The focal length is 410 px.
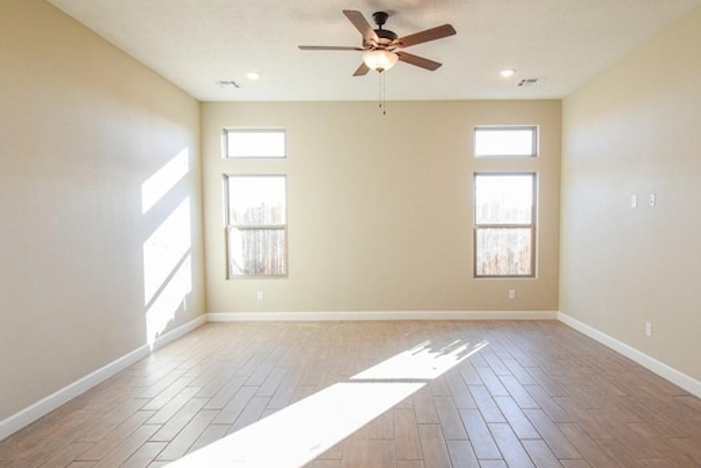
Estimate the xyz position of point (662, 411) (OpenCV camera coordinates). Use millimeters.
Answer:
(2193, 1248, 2698)

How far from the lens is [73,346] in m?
3.29

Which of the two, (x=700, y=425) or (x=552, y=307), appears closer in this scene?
(x=700, y=425)

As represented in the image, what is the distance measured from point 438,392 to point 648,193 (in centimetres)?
262

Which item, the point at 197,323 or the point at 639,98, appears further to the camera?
the point at 197,323

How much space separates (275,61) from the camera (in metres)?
4.18

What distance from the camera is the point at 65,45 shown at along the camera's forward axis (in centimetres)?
332

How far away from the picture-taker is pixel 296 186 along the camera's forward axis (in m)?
5.61

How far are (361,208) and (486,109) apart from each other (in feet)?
7.07

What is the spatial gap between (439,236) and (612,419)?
3.18 metres

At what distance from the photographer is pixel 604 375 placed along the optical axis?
3.38m

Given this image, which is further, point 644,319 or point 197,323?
point 197,323

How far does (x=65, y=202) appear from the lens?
3262 mm

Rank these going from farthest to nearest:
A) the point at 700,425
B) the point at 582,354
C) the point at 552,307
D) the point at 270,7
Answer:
the point at 552,307 → the point at 582,354 → the point at 270,7 → the point at 700,425

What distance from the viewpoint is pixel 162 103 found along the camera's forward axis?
469 centimetres

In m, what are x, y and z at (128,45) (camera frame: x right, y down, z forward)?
(-2.02, -1.72, 3.89)

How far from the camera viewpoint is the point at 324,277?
221 inches

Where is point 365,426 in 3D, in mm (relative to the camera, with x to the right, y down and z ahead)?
(103, 1268, 2649)

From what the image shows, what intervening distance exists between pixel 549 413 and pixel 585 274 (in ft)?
8.29

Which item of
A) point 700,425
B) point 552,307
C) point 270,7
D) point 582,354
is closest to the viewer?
point 700,425

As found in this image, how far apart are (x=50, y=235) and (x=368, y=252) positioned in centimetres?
347

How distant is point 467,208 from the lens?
5.48 meters

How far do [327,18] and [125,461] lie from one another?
3.32 metres
